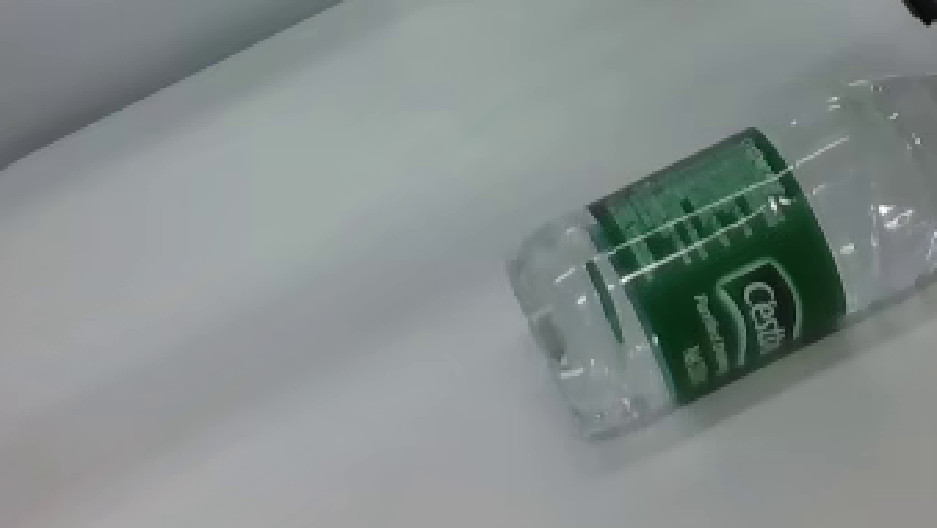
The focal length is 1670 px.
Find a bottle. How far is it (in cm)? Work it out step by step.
Position in the image: (667, 288)
Endpoints: (776, 125), (865, 312)
Size in pixels = √((865 - 776)² + (312 - 125)²) = 207 px
Real size ≈ 5.7 cm
Depth = focal length · real size / size in pixels = 1670 · 5.7 / 207 = 46.0 cm
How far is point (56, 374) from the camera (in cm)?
63.4
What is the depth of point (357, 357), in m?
0.564
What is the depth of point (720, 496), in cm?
43.6
